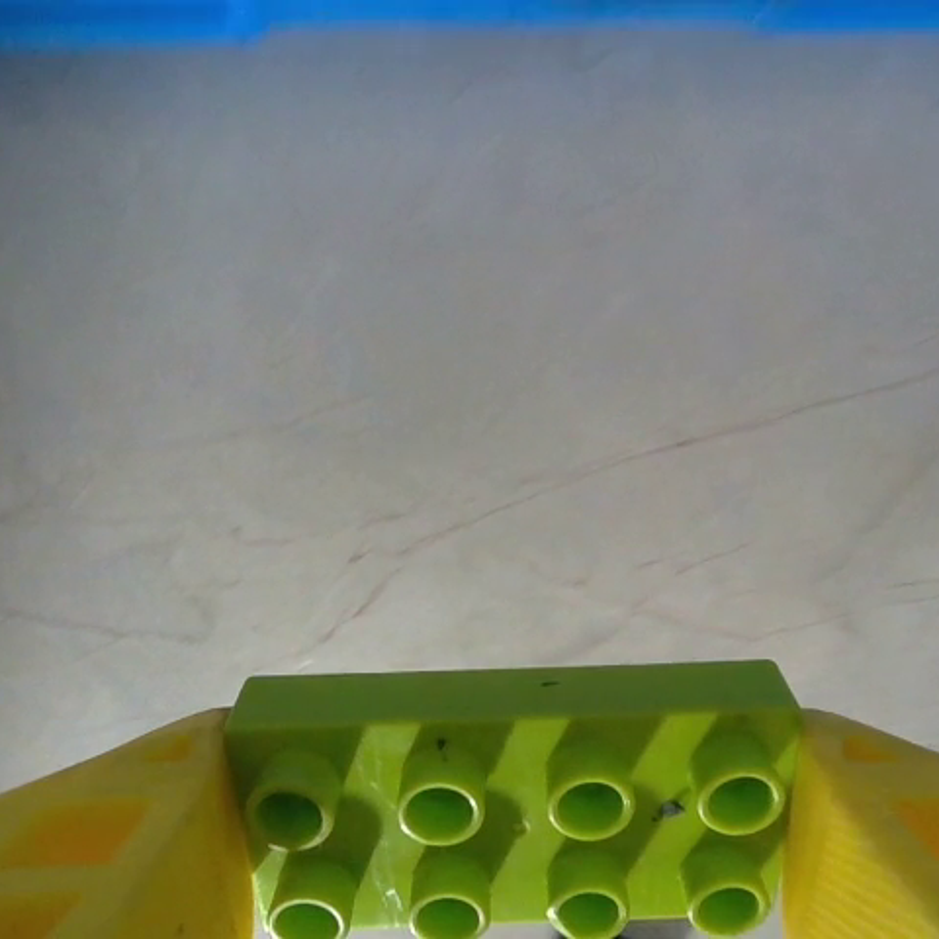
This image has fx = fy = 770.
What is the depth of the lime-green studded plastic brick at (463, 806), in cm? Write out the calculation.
Real size ≈ 5.8 cm
Opposite edges: (245, 814), (785, 796)
Apparent size = √((785 − 245)² + (814 − 796)²) = 540 px
Distance = focal length × real size / apparent size = 770 × 5.8 / 540 = 8.3 cm
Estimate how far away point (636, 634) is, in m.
0.176
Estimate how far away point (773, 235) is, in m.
0.163
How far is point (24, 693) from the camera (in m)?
0.159
